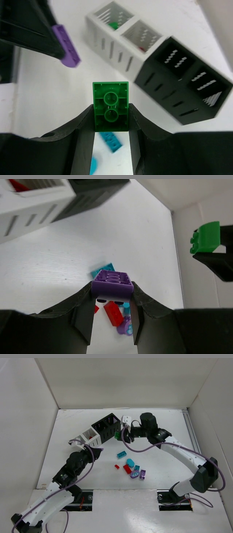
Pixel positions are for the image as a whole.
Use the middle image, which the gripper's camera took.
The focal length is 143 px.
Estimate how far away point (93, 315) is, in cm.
12.7
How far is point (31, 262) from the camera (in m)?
0.281
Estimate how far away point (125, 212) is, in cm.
53.3
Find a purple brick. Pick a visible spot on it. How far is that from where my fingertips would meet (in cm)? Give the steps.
Where the fingertips would meet: at (111, 284), depth ~ 14.9 cm
Purple brick: at (112, 285), depth ~ 11.2 cm
Forward = object depth - fingertip depth = 11.2 - 14.9 = -3.7 cm
Right of the fingertips ~ 0.2 cm
Down from the fingertips ~ -0.3 cm
Total distance = sqrt(forward**2 + right**2 + down**2) = sqrt((-3.7)**2 + 0.2**2 + (-0.3)**2) = 3.7 cm
